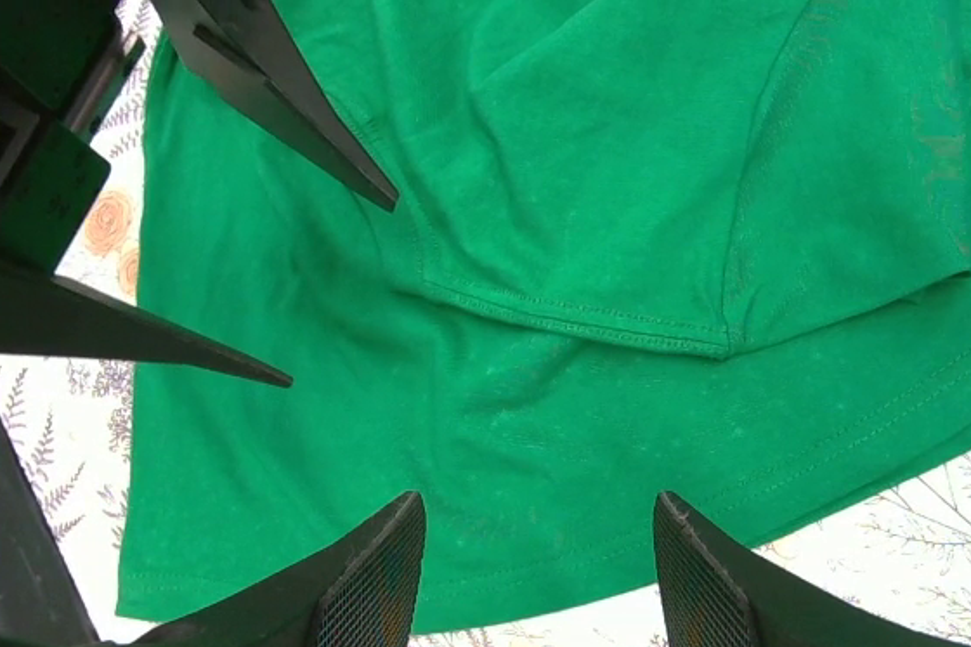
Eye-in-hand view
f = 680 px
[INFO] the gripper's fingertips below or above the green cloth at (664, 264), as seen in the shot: below
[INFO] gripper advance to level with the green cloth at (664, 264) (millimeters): 125
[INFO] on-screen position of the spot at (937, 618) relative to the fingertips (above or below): below
